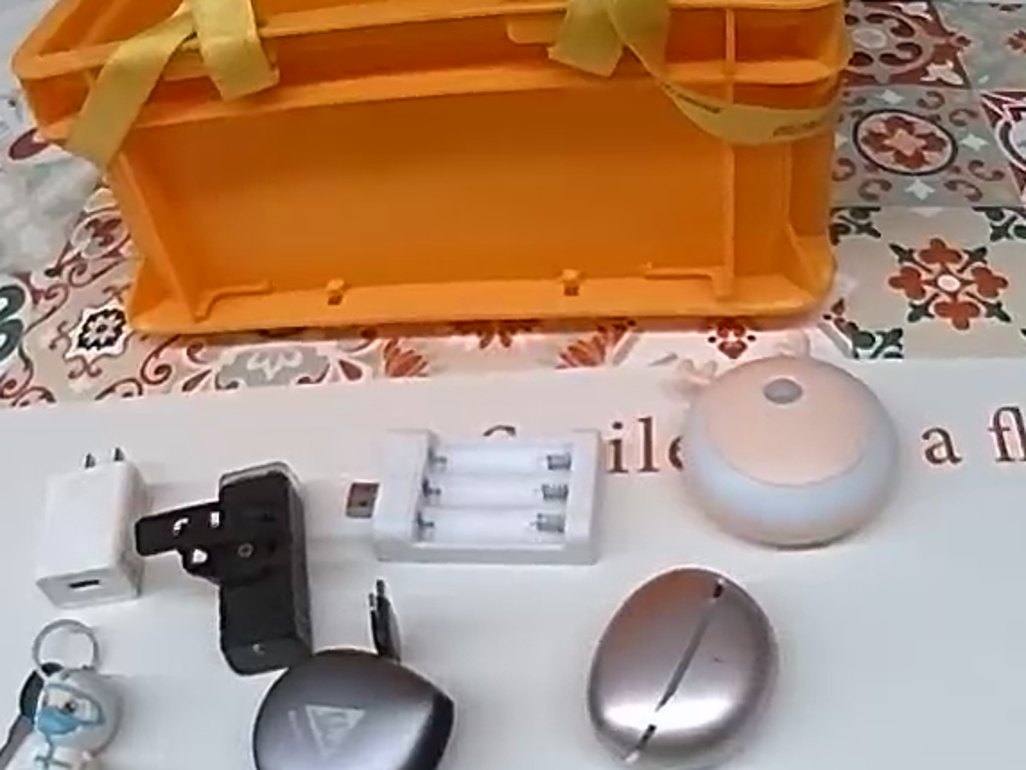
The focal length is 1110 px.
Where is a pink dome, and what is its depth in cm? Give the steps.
Position in the image: (791, 455)
Edge pixels: (709, 517), (869, 389)
Size in the image = sqrt((869 - 709)**2 + (517 - 389)**2) = 205 px
True size ~ 6.8 cm
Depth = focal length * true size / size in the image = 1110 * 6.8 / 205 = 36.8 cm
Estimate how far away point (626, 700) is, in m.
0.308
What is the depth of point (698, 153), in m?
0.369
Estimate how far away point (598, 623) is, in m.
0.352
